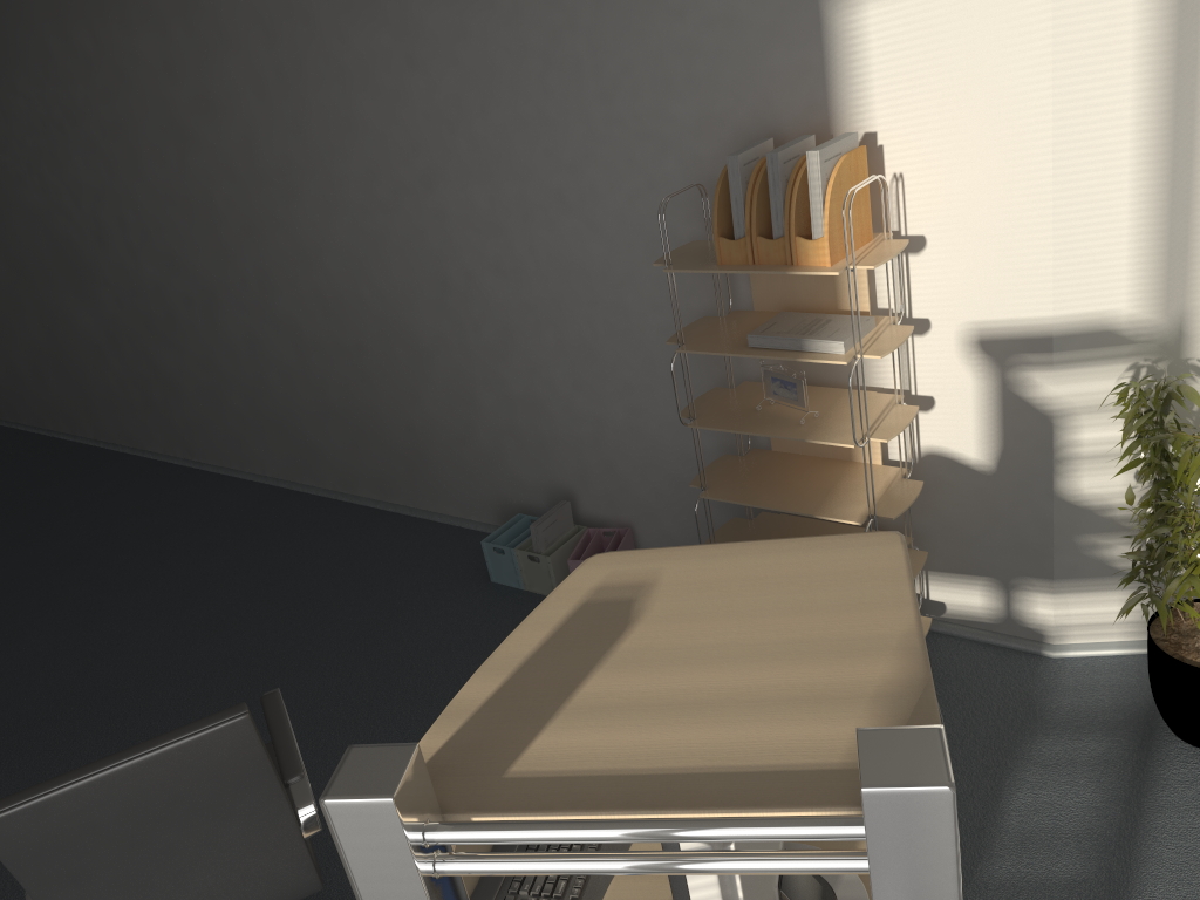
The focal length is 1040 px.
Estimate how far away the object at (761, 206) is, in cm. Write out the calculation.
Edge pixels: (766, 160), (756, 263)
Physical span ≈ 28.6 cm
Span in the image = √((766 - 756)² + (263 - 160)²) = 103 px
Depth = focal length × physical span / span in the image = 1040 × 28.6 / 103 = 288.8 cm
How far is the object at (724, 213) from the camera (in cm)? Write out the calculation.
Edge pixels: (728, 170), (730, 265)
Physical span ≈ 27.0 cm
Span in the image = √((730 - 728)² + (265 - 170)²) = 95 px
Depth = focal length × physical span / span in the image = 1040 × 27.0 / 95 = 295.6 cm
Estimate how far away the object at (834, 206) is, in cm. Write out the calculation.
Edge pixels: (843, 155), (843, 260)
Physical span ≈ 28.2 cm
Span in the image = 260 - 155 = 105 px
Depth = focal length × physical span / span in the image = 1040 × 28.2 / 105 = 279.3 cm
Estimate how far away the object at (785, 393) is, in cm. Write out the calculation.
Edge pixels: (757, 410), (813, 410)
Physical span ≈ 17.0 cm
Span in the image = 813 - 757 = 56 px
Depth = focal length × physical span / span in the image = 1040 × 17.0 / 56 = 315.7 cm
